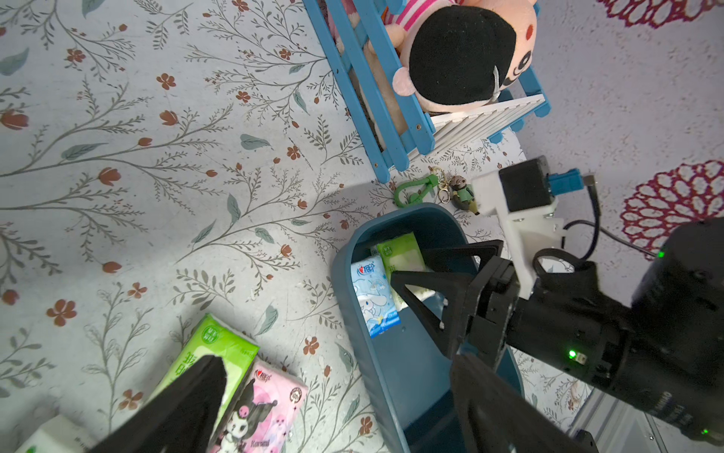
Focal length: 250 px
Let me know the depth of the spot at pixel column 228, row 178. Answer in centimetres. 26.9
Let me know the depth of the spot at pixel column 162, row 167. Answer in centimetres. 24.5
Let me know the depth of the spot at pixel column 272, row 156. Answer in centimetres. 29.6
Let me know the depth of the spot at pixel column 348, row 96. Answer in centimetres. 35.2
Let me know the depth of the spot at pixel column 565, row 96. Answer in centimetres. 50.2
